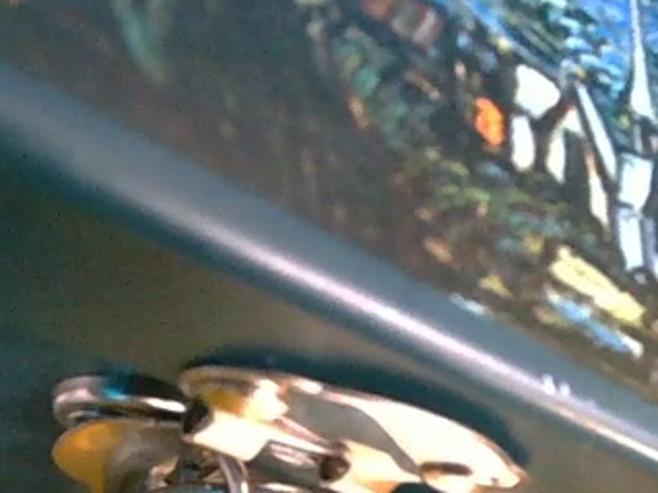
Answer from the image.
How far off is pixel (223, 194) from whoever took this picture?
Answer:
Roughly 3.6cm
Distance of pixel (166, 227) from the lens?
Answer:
Roughly 3.5cm
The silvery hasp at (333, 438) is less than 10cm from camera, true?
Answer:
Yes
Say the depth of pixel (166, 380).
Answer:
Roughly 5.0cm
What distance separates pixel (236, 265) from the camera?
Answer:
Roughly 3.7cm
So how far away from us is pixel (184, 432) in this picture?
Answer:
Roughly 5.1cm
